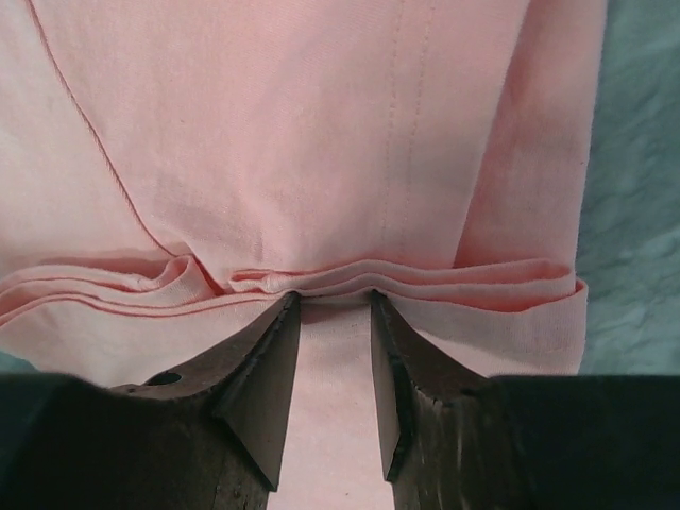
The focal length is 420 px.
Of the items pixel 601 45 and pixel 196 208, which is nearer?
pixel 601 45

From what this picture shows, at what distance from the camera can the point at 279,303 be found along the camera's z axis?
133 mm

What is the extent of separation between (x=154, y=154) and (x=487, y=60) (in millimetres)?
106

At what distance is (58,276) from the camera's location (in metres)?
0.167

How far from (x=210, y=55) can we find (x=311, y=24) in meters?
0.032

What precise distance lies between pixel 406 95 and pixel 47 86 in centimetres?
11.6

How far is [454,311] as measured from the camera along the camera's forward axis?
0.132 m

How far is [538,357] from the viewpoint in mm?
134

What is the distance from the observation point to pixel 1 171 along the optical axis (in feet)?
0.497

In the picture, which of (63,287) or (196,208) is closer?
(196,208)

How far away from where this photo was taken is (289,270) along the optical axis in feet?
0.461

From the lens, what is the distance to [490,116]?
0.369ft

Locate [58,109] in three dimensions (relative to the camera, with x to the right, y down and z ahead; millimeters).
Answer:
(-96, -47, 137)

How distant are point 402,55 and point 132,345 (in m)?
0.152

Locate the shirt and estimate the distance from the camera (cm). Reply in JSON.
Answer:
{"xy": [320, 139], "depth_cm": 12.1}

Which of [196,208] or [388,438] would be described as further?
[196,208]

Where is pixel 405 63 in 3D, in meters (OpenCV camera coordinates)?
(0.015, -0.050, 0.109)

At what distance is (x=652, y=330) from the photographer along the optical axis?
13.8 centimetres
